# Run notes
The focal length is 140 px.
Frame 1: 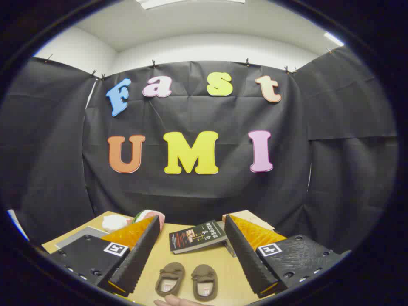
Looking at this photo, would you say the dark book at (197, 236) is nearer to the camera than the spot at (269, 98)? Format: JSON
{"answer": true}
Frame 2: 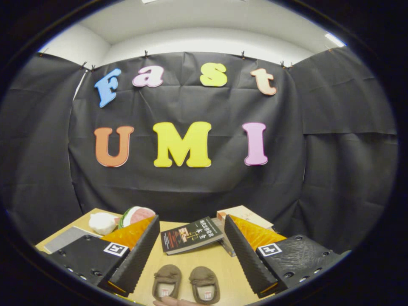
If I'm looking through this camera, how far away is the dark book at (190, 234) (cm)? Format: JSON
{"answer_cm": 48.0}
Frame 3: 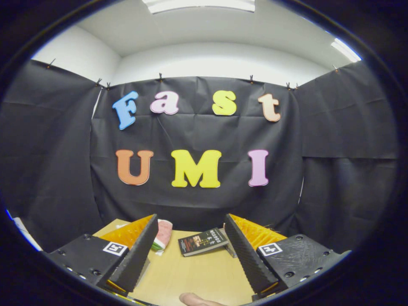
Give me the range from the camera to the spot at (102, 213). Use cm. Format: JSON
{"answer_cm": 89.8}
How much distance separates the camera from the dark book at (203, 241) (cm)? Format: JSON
{"answer_cm": 59.9}
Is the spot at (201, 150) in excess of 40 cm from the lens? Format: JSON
{"answer": true}
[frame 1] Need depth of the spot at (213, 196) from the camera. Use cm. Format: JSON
{"answer_cm": 84.6}
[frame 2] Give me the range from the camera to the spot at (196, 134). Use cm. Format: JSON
{"answer_cm": 83.0}
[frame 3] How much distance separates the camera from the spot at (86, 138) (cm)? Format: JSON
{"answer_cm": 87.5}
